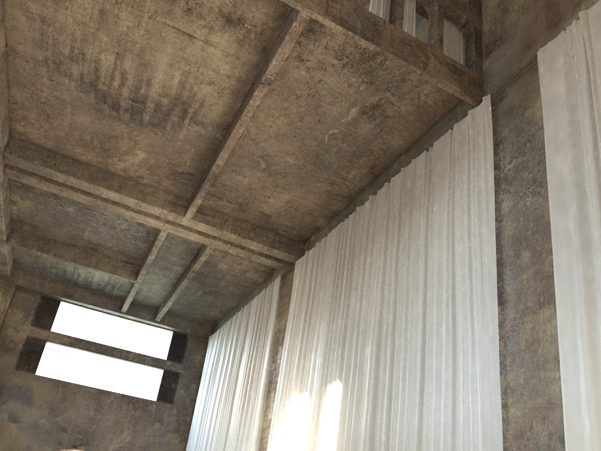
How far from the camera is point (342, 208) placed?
13887 millimetres

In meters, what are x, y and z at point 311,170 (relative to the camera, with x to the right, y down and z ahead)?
(0.25, -1.30, 12.71)

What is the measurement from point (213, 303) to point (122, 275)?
391cm

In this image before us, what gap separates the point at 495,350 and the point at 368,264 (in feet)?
14.5

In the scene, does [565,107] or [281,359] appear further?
[281,359]

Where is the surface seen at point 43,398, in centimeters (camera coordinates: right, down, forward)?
(-973, 652, 1894)

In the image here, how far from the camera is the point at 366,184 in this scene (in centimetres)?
1287

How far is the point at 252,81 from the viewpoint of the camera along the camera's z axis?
10637 mm

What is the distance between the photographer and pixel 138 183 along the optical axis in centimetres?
1409

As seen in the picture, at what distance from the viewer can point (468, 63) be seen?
1025 centimetres

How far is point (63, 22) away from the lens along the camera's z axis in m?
10.1

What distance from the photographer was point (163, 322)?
864 inches

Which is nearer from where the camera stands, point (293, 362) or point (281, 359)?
point (293, 362)

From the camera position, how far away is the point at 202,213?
14557 millimetres

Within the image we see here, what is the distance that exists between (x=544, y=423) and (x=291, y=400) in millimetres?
7184

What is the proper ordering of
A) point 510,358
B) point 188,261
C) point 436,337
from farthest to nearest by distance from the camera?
point 188,261
point 436,337
point 510,358

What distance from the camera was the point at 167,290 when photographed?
20.1 metres

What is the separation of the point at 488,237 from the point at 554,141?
61.3 inches

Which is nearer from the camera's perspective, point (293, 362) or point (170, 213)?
point (293, 362)

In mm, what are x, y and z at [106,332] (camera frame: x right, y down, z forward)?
(-18229, 9950, 47775)

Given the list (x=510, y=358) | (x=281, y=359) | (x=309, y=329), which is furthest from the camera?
(x=281, y=359)

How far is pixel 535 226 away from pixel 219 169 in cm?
725

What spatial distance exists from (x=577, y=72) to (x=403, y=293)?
14.1 ft
